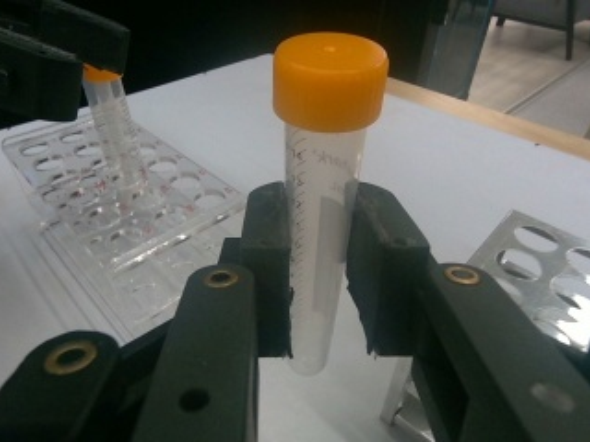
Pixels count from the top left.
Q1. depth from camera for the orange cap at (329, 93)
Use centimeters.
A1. Around 6.3 centimeters.

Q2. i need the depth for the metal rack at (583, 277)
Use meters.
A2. Looks like 0.169 meters.

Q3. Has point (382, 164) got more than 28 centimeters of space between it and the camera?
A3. yep

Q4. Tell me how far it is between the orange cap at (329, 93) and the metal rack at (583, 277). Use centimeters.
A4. 16.3 centimeters

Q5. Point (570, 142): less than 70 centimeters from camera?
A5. yep

